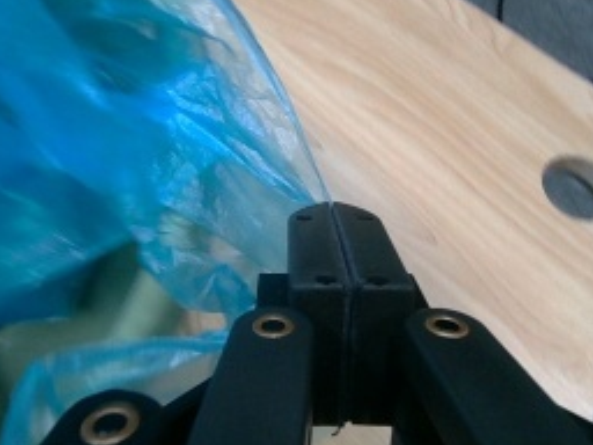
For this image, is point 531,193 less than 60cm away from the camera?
yep
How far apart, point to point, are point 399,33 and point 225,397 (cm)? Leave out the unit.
39
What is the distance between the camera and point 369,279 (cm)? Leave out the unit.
8
